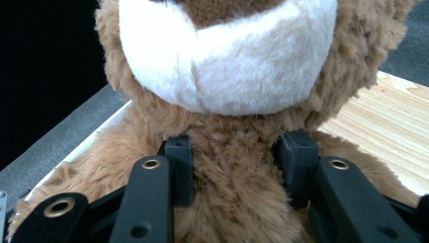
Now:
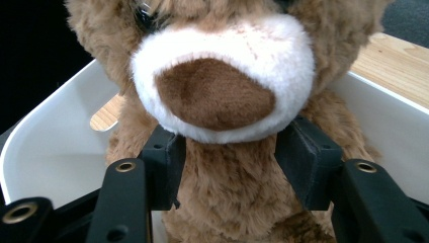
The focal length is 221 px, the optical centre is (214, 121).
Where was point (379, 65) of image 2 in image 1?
[383, 105]
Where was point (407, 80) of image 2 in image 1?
[412, 121]
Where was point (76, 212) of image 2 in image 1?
on the gripper
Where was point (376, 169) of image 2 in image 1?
on the gripper
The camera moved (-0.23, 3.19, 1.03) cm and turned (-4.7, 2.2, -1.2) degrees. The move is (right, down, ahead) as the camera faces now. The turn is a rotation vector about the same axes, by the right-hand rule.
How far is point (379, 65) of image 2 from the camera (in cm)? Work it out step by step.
Same point in image 1: (383, 105)
Lens distortion: small
Corrected for the turn = (383, 105) rotated by (4.7, -2.2, 1.2) degrees = (372, 91)
Parallax in y = 91 - 65 = 26 px
Pixels from centre = 91 - 121 = -30 px
Depth = (focal length · move down - pixels from centre · move ahead) / parallax = (221 · 3.19 - (-30) · 1.03) / 26 = (704.99 - (-30.9)) / 26 = 735.89 / 26 = 28.3 cm
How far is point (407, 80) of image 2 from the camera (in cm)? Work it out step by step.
Same point in image 1: (412, 121)
Lens distortion: small
Corrected for the turn = (412, 121) rotated by (4.7, -2.2, 1.2) degrees = (398, 107)
Parallax in y = 107 - 80 = 27 px
Pixels from centre = 107 - 121 = -14 px
Depth = (focal length · move down - pixels from centre · move ahead) / parallax = (221 · 3.19 - (-14) · 1.03) / 27 = (704.99 - (-14.42)) / 27 = 719.41 / 27 = 26.6 cm
